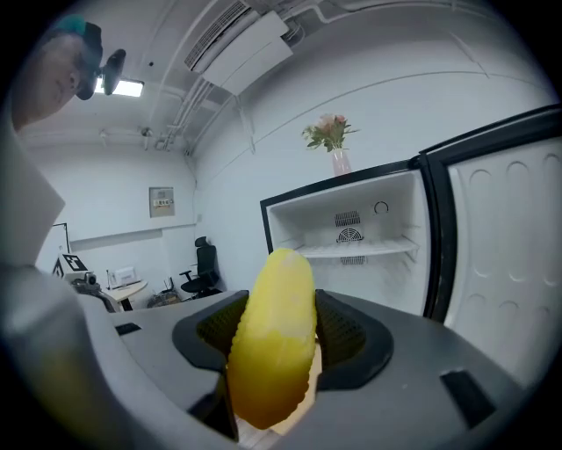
Q: How much distance lies between the yellow corn cob @ <274, 338> and the surface at <195, 286>, point to point?
[A] 76.9 cm
[B] 135.0 cm
[C] 237.1 cm
A: [C]
Q: How much distance lies between the fridge @ <351, 255> and the surface at <188, 298>, point to point?
[A] 292.6 cm
[B] 612.3 cm
A: [A]
Q: How much distance lies between the surface at <388, 145> and the surface at <170, 153>, point to point?
[A] 90.8 cm
[B] 678.4 cm
[C] 347.1 cm
[D] 177.6 cm
A: [C]
Q: How much distance lies between the surface at <360, 132> and the surface at <327, 325>, point to point?
[A] 119.5 cm
[B] 80.9 cm
[C] 54.8 cm
A: [A]
Q: Estimate how far from the lens the fridge @ <351, 255> is.
[A] 57.5 cm
[B] 108.4 cm
[C] 30.5 cm
A: [C]
Q: what is distance of the yellow corn cob @ <274, 338> to the camera
[A] 5.9 cm
[B] 2.8 cm
[C] 4.1 cm
A: [A]
Q: From this vantage point, how far off is the surface at <337, 235>?
[A] 24.4 cm
[B] 180.9 cm
[C] 92.8 cm
[D] 47.6 cm
A: [D]
Q: What is the distance between the camera and the surface at <388, 145>?
[A] 69.7 cm
[B] 39.2 cm
[C] 12.3 cm
[D] 22.0 cm
A: [A]
